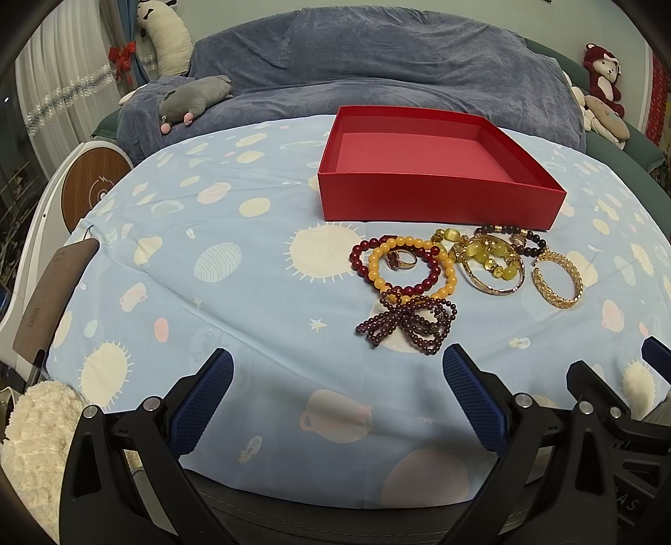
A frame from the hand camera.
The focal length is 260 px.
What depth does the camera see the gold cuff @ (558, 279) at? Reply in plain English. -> That's 165 millimeters.
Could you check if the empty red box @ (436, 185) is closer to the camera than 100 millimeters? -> no
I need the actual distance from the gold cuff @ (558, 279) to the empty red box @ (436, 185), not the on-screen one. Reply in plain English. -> roughly 140 millimeters
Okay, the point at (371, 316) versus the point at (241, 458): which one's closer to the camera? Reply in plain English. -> Pretty sure it's the point at (241, 458).
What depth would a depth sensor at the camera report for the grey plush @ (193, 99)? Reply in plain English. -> It's roughly 811 millimeters from the lens.
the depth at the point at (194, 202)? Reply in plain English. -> 282 millimeters from the camera.
